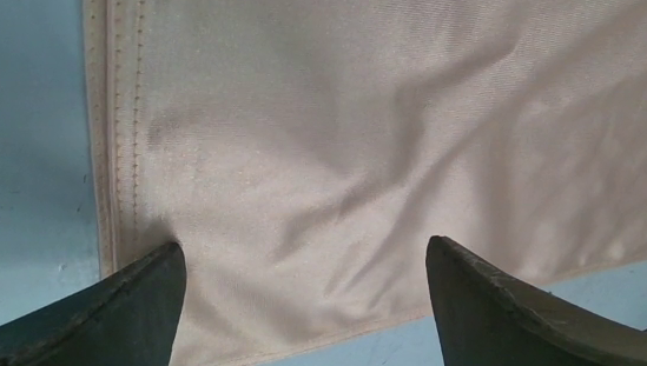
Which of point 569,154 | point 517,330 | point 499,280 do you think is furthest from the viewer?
point 569,154

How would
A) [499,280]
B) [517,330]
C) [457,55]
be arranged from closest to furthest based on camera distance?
[517,330] → [499,280] → [457,55]

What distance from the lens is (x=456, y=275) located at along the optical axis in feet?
0.392

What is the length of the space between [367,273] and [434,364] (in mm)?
122

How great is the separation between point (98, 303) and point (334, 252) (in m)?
0.101

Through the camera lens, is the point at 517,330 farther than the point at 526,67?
No

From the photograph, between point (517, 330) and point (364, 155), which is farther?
point (364, 155)

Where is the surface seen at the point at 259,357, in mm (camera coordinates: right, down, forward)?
(-26, 71, 206)

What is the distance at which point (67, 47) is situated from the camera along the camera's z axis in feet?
0.331

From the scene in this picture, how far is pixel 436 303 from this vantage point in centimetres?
13.7

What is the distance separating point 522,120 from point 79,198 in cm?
14.6

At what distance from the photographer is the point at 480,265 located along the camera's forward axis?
0.117 metres

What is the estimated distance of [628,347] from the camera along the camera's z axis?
0.232ft

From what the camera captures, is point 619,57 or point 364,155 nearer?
point 364,155

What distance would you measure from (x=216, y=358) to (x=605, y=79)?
0.179 m

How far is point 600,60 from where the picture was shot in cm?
18.0

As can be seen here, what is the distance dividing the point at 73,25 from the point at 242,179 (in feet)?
0.196

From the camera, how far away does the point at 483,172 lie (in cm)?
19.1

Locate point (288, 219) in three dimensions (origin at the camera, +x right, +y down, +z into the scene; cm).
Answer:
(-1.1, 1.2, 16.1)

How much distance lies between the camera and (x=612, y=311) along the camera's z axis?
1.233 ft

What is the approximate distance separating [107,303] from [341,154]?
0.081m

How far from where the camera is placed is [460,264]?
4.67 inches

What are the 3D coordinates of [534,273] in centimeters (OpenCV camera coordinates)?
(11.1, 4.8, 27.0)
